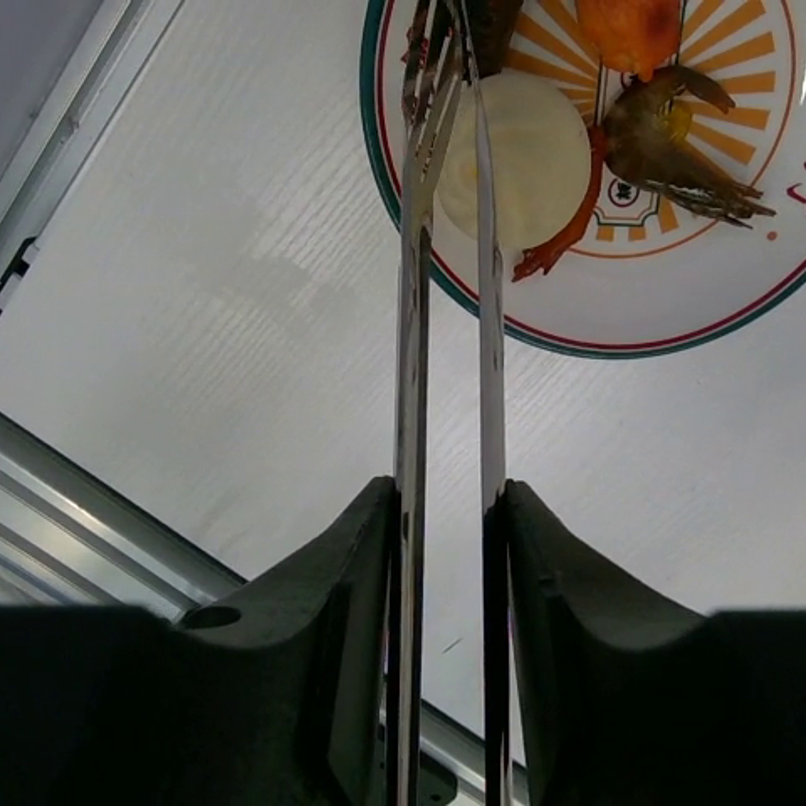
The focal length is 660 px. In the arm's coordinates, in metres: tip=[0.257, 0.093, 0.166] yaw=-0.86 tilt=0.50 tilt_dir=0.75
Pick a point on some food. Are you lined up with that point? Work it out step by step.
Food: pixel (633, 34)
Where the gripper would land: (466, 327)
Gap right in the picture ≈ 0.058 m
Gap up in the picture ≈ 0.113 m
Picture right, in the arm's axes = (cos(yaw), sin(yaw)) = (cos(-0.86), sin(-0.86)) = (0.652, -0.758)
Picture up, in the arm's axes = (-sin(yaw), cos(yaw)) = (0.758, 0.652)
Move = gap right * picture right + gap up * picture up = 0.058 * (0.652, -0.758) + 0.113 * (0.758, 0.652) = (0.123, 0.030) m
Target = tip + move = (0.257, 0.093) + (0.123, 0.030) = (0.380, 0.123) m
Length of the move = sqrt(0.123^2 + 0.030^2) = 0.127 m
Lined up (within 0.02 m)? 0.127 >= 0.02, so no
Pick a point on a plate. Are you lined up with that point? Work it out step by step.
Plate: pixel (659, 277)
Where the gripper would land: (466, 327)
Gap right in the picture ≈ 0.082 m
Gap up in the picture ≈ 0.026 m
Picture right, in the arm's axes = (cos(yaw), sin(yaw)) = (cos(-0.86), sin(-0.86)) = (0.652, -0.758)
Picture up, in the arm's axes = (-sin(yaw), cos(yaw)) = (0.758, 0.652)
Move = gap right * picture right + gap up * picture up = 0.082 * (0.652, -0.758) + 0.026 * (0.758, 0.652) = (0.073, -0.045) m
Target = tip + move = (0.257, 0.093) + (0.073, -0.045) = (0.330, 0.048) m
Length of the move = sqrt(0.073^2 + (-0.045)^2) = 0.086 m
Lined up (within 0.02 m)? 0.086 >= 0.02, so no
